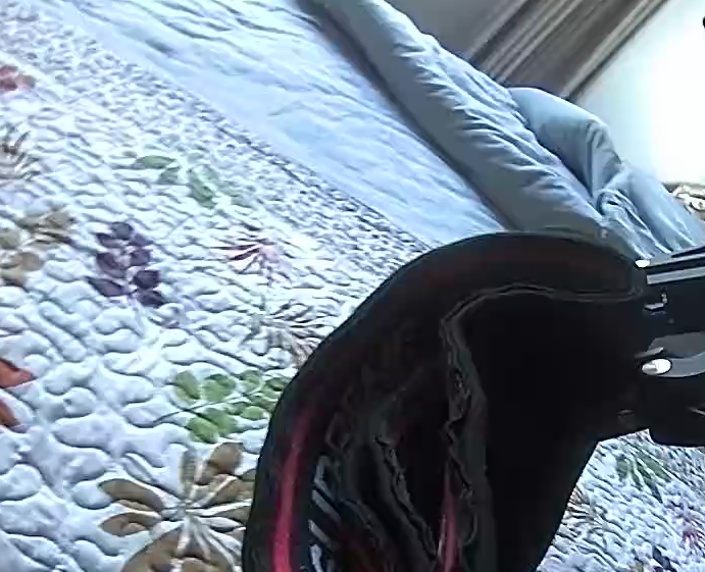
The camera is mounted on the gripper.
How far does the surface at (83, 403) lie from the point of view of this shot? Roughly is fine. Approx. 13in.
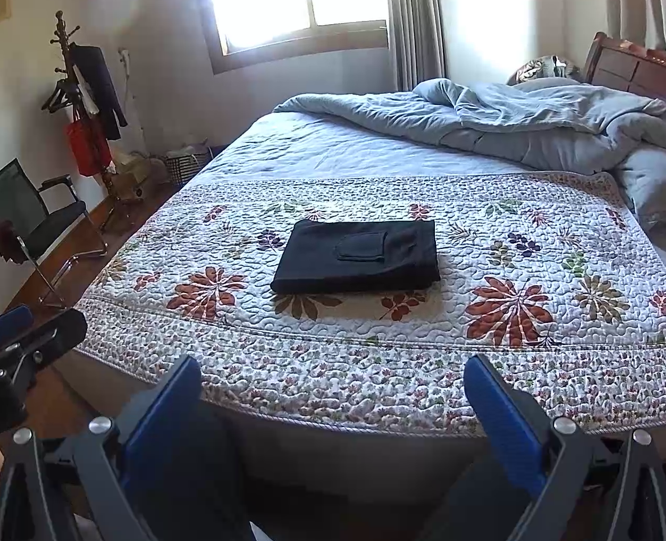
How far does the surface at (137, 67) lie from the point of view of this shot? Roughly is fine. Approx. 80in.
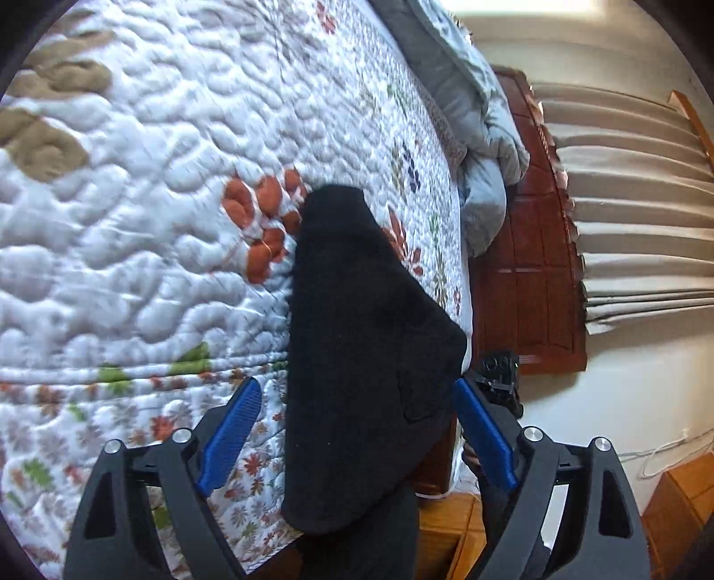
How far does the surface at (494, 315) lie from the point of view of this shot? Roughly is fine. Approx. 42in.
